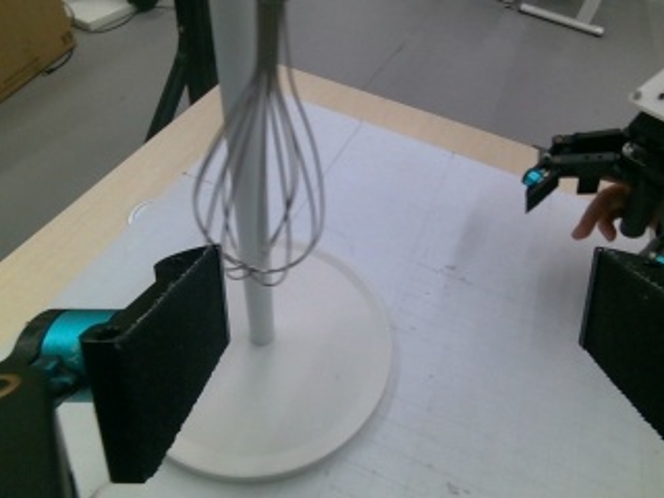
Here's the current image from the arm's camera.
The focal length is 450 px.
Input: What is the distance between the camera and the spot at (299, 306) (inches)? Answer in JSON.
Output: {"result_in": 15.0}
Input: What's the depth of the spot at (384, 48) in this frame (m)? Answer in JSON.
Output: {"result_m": 2.045}
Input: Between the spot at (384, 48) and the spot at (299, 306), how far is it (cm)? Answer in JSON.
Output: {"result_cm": 194.2}
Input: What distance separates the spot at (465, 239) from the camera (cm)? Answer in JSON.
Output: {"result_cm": 46.7}
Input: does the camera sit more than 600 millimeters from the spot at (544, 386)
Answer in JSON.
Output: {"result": false}
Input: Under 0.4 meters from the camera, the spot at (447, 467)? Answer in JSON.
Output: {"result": true}
